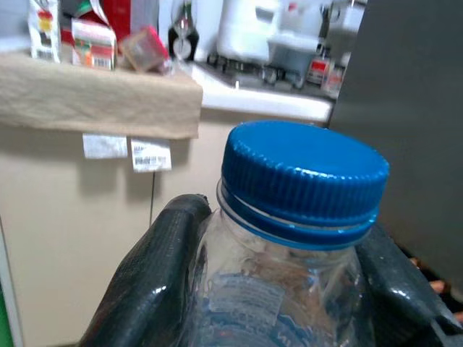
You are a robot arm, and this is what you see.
**Would you say the blue cap is wider than 24 mm? (yes/no)**
yes

**How far away from the viewer does the blue cap sit (mm)?**
56 mm

